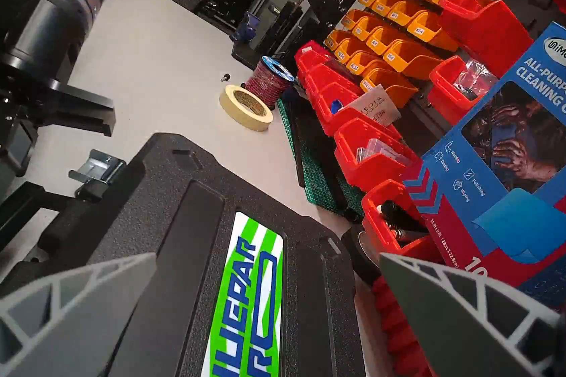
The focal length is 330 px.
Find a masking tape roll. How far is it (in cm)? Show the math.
Position in the image: (239, 102)
Endpoints: (221, 92), (270, 123)
Apparent size = √((270 − 221)² + (123 − 92)²) = 58 px
Real size ≈ 11.2 cm
Distance from the camera = focal length × real size / apparent size = 330 × 11.2 / 58 = 63.7 cm
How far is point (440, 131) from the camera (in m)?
0.595
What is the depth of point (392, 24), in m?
0.769
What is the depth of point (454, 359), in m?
0.069
